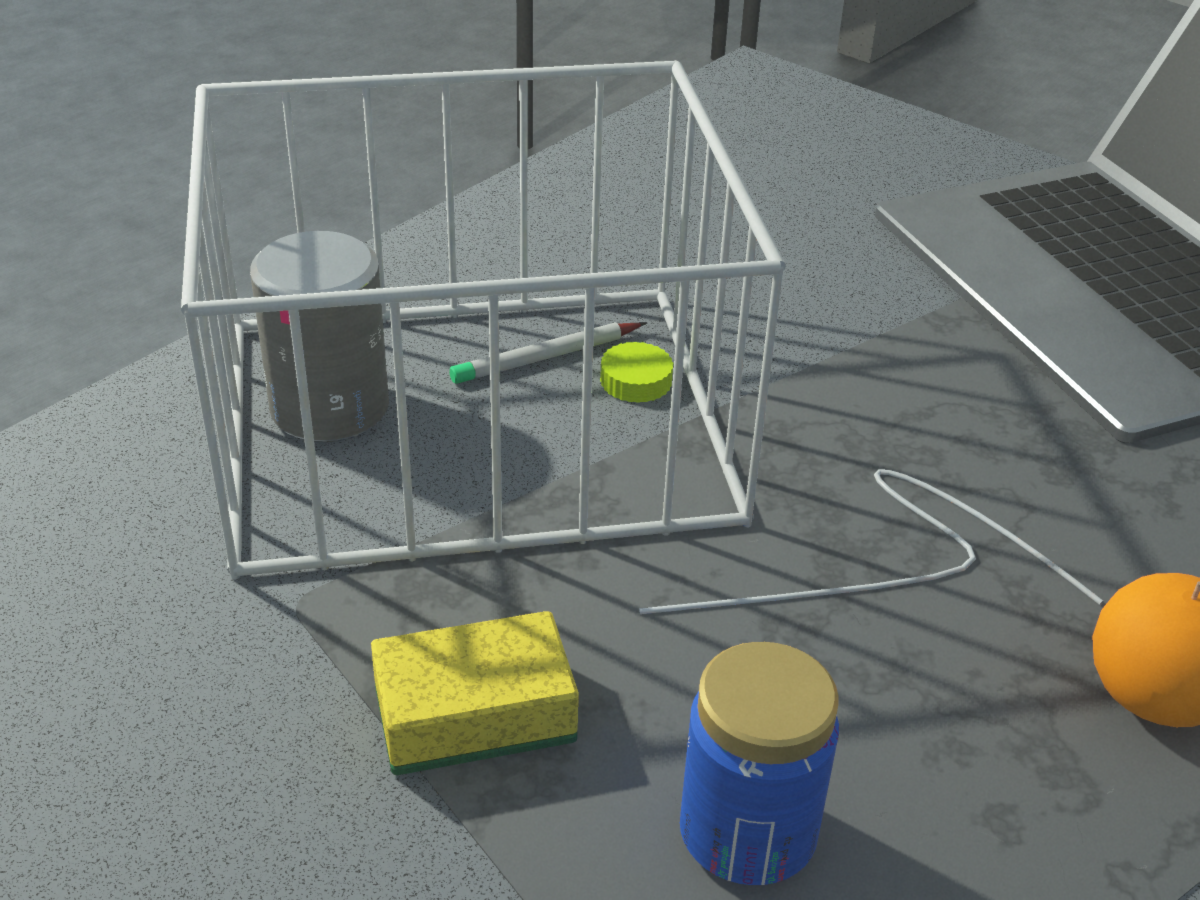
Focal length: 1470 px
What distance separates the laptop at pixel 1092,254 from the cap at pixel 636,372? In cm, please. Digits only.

37.4

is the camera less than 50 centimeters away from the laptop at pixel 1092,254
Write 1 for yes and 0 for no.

0

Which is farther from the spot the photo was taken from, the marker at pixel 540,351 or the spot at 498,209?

spot at 498,209

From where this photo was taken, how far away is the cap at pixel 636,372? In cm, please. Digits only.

94.5

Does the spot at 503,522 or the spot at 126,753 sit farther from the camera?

spot at 503,522

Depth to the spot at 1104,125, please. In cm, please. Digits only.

274.7

